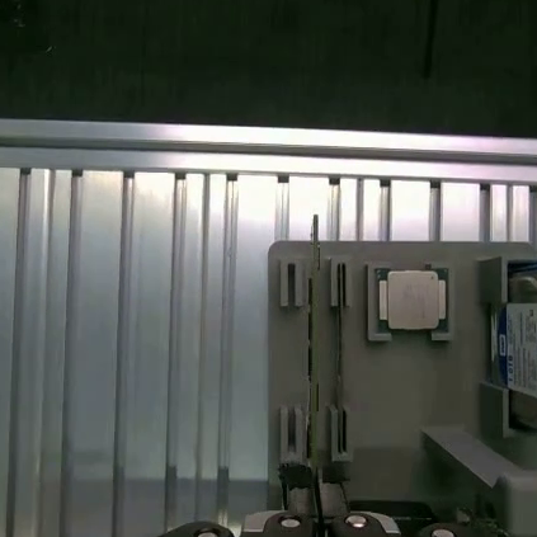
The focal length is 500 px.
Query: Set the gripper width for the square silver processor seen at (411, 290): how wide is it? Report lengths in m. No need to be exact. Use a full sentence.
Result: The square silver processor seen at (411, 290) has a width of 0.04m.
